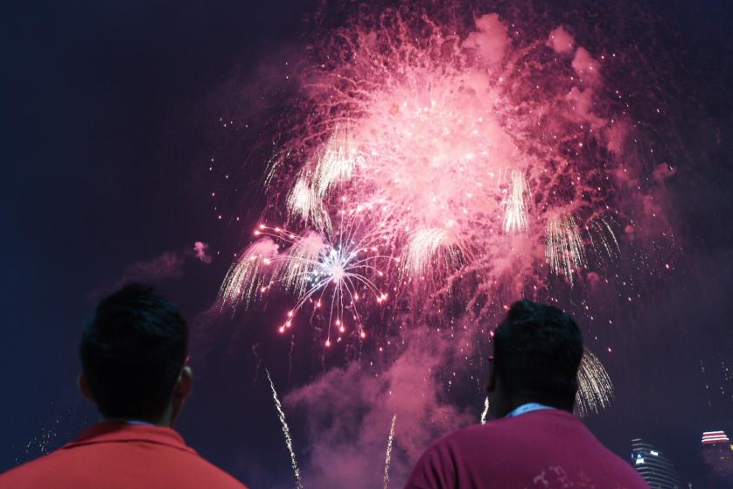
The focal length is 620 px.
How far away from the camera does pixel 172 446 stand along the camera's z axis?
7.57 feet

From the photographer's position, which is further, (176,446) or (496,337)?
(496,337)

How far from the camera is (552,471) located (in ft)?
8.02

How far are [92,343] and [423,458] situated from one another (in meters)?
1.41

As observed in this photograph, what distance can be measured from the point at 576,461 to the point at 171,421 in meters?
1.65

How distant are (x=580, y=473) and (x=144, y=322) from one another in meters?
1.84

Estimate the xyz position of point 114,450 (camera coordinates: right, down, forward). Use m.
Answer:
(-0.88, 0.72, 2.18)

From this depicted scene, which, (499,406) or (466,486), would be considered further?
(499,406)

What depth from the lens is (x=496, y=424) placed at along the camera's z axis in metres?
2.57

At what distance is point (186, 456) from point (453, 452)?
3.32 feet

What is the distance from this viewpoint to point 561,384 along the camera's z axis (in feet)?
9.28

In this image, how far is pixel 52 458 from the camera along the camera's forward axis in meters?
2.12

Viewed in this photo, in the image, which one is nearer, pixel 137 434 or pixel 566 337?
pixel 137 434

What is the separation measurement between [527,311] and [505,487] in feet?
2.92

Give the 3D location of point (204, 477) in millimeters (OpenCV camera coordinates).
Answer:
(-584, 839, 2262)

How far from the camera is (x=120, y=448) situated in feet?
7.21

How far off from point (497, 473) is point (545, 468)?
21cm

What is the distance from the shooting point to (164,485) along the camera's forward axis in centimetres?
214

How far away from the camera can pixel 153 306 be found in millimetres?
2568

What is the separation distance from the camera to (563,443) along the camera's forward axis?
2.56 meters

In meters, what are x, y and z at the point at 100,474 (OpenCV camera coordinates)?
(-0.89, 0.77, 2.10)
